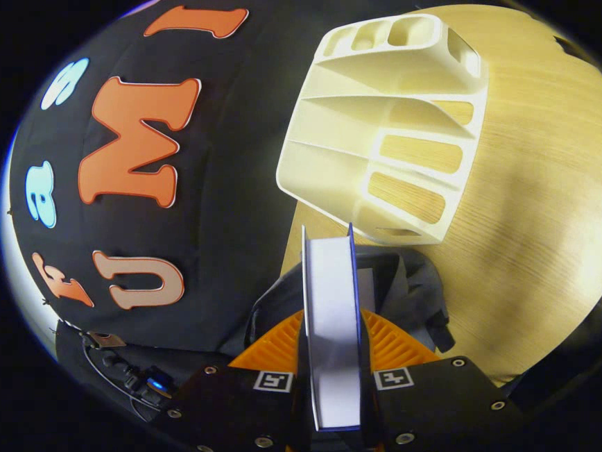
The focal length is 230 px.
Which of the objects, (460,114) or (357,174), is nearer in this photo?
(460,114)

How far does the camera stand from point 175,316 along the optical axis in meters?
0.637

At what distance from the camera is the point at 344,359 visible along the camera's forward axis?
10.6cm

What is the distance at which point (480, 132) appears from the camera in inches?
8.12

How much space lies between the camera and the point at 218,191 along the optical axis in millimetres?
565

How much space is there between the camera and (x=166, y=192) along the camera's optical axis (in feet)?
1.614

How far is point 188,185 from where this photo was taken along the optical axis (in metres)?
0.517

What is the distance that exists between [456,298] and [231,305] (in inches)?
28.14

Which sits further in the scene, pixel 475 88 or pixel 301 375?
pixel 475 88

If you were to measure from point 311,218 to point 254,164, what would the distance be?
23.3 cm

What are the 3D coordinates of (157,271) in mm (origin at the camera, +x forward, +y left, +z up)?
(551, 431, -151)

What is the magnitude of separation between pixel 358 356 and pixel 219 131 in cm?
57.2

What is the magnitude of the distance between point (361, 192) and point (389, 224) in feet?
0.410

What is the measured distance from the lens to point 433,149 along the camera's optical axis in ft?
0.923

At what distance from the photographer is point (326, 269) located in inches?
5.42

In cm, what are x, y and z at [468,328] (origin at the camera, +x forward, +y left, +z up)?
(21.3, -22.7, -16.5)

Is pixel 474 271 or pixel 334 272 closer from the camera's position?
pixel 334 272

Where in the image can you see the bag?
(413, 279)
